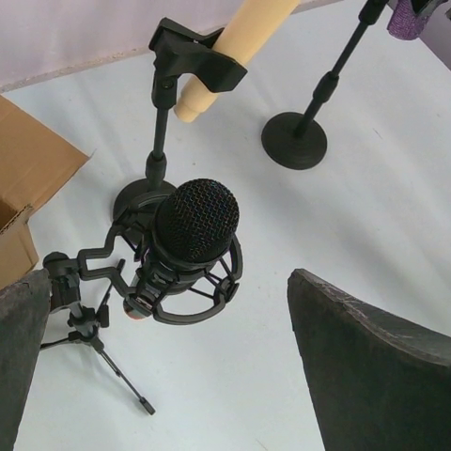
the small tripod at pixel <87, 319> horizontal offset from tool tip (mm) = left 100
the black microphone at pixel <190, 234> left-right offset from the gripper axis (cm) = right 1.2
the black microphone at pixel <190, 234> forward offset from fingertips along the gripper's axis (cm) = 6.5
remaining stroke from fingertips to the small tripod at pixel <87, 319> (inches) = 5.7
